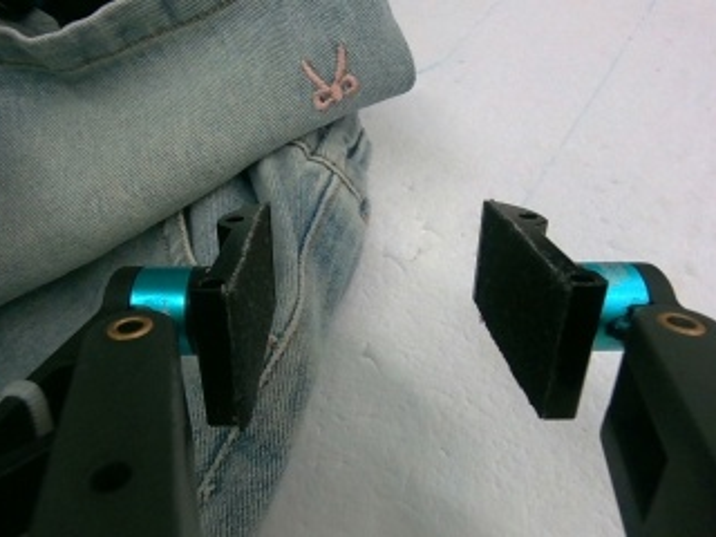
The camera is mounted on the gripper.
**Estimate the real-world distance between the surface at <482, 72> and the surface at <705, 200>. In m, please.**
0.111 m

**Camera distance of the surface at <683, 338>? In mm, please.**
72 mm

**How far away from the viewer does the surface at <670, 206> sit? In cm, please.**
18.4 cm

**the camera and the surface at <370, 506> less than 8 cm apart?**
No

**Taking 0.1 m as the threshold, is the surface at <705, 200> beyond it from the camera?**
Yes

